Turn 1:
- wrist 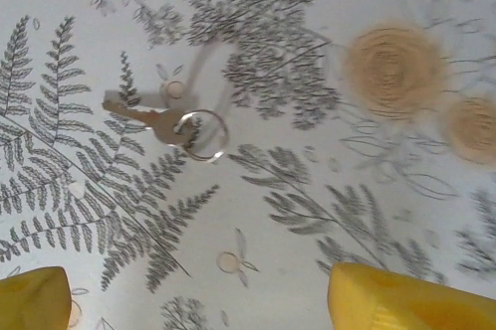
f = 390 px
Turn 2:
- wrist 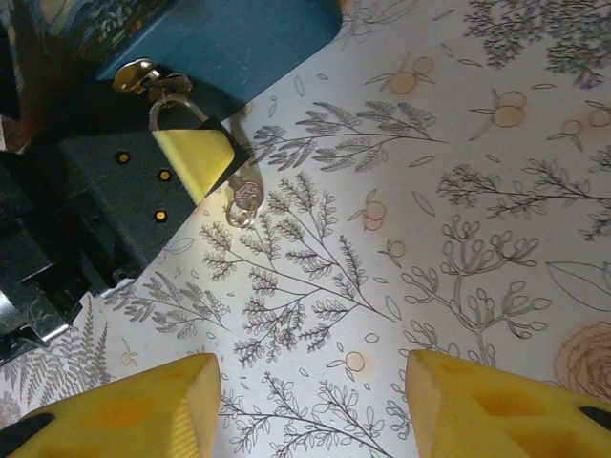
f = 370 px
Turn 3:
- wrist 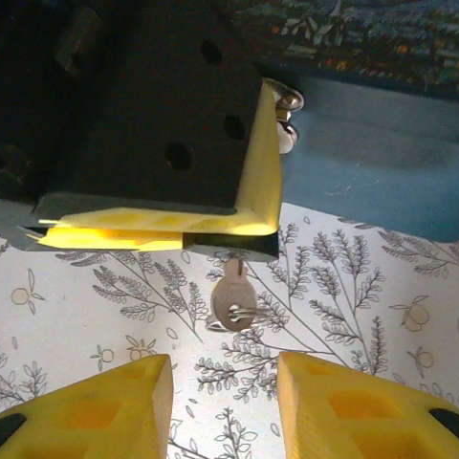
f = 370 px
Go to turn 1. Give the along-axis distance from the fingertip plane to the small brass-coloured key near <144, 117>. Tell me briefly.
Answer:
80 millimeters along the approach axis.
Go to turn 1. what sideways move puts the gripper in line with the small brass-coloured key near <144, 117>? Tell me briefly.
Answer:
Probably 21 millimeters to the left.
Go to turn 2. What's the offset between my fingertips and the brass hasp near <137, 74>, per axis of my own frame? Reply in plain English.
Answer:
72 millimeters to the left, 65 millimeters up and 100 millimeters forward from the fingertips.
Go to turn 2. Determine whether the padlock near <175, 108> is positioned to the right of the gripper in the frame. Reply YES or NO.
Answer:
NO
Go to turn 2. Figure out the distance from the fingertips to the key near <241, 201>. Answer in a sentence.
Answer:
The fingertips are 132 millimeters from the key near <241, 201>.
